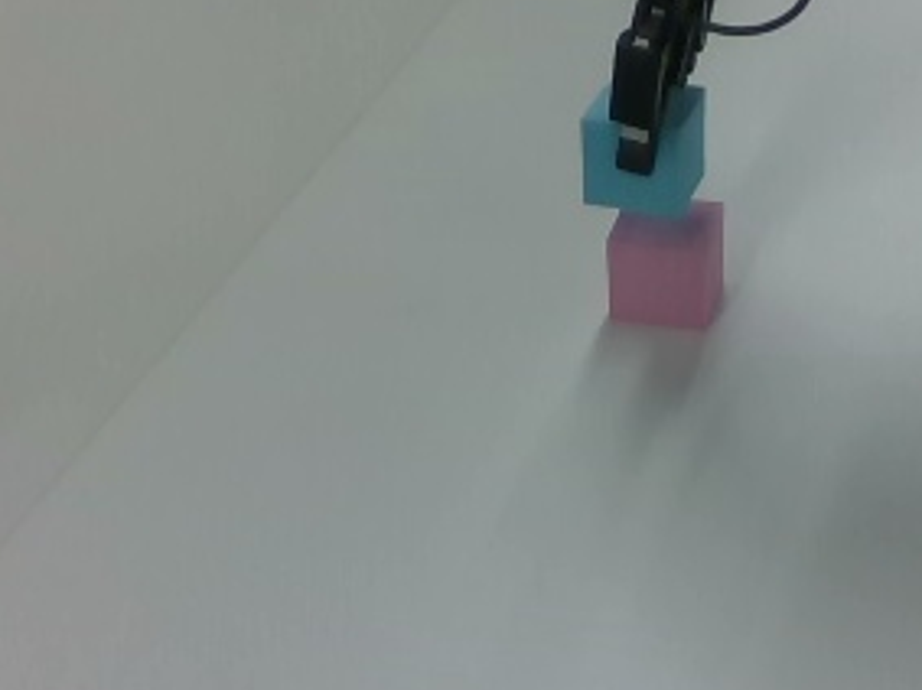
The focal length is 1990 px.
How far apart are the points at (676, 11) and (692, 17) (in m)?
0.022
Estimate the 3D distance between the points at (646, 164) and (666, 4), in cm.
10.7
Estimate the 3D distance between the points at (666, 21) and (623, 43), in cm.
3.0
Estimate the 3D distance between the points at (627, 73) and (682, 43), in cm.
4.6
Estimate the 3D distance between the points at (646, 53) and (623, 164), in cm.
9.5
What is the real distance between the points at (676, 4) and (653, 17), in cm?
1.5
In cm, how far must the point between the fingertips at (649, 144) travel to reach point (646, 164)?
3.5
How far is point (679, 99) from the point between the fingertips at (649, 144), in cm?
3.5
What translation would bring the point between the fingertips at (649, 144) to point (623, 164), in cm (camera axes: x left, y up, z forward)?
1.9, -1.5, -3.2
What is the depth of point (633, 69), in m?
1.119
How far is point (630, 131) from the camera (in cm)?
117.0
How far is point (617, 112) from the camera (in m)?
1.144
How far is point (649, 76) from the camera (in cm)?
111.7
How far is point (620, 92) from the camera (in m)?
1.133
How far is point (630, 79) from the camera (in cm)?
112.4
